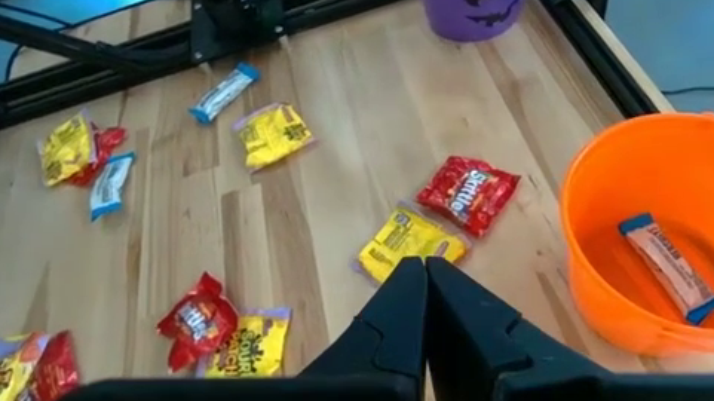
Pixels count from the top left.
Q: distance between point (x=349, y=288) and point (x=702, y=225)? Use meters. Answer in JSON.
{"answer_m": 0.283}

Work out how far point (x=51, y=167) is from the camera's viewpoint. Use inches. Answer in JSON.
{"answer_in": 22.9}

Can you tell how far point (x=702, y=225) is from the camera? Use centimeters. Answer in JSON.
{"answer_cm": 34.7}

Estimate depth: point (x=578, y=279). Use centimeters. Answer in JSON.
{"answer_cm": 30.7}

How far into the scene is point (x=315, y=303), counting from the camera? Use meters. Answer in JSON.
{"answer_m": 0.422}

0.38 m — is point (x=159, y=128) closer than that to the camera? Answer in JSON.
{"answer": false}

